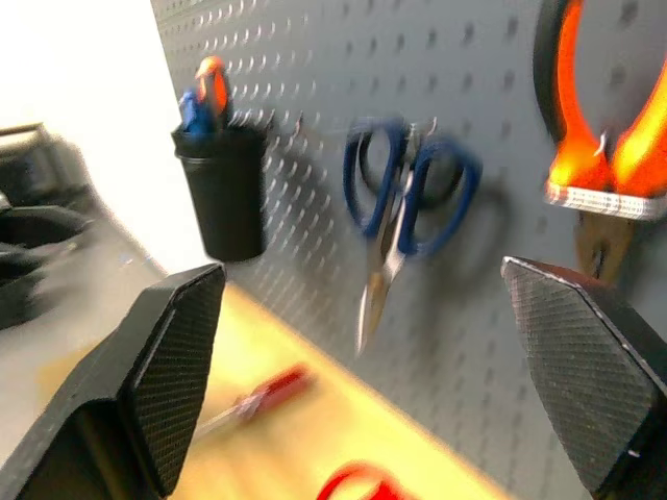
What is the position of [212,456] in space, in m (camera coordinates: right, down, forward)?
(-0.113, 0.201, 0.395)

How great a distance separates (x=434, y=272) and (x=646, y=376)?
0.23m

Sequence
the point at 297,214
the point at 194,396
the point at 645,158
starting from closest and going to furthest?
the point at 194,396 < the point at 645,158 < the point at 297,214

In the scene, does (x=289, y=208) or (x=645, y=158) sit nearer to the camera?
(x=645, y=158)

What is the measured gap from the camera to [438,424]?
35.9cm

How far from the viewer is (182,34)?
0.46 meters

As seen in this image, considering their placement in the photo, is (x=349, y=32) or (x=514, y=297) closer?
(x=514, y=297)

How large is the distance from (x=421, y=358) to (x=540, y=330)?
26.9 cm

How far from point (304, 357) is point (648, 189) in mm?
410

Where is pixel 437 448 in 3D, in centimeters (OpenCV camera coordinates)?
(9.8, 18.1, 37.0)

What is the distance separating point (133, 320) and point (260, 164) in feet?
0.95

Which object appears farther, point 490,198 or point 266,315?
point 266,315

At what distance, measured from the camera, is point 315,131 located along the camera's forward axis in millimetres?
339

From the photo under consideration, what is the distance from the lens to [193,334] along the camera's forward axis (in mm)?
81

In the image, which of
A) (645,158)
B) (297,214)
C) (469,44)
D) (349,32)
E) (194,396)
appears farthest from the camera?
(297,214)

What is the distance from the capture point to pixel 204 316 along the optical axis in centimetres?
8.8

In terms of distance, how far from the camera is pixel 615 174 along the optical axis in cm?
15.8

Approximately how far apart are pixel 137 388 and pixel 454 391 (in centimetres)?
30.8

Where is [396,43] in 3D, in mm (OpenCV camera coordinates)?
(41, -126, 249)

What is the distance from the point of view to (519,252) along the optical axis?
0.23m

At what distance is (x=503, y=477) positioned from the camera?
31.7 centimetres

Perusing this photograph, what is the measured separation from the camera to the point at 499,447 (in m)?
0.31

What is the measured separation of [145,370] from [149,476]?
19mm
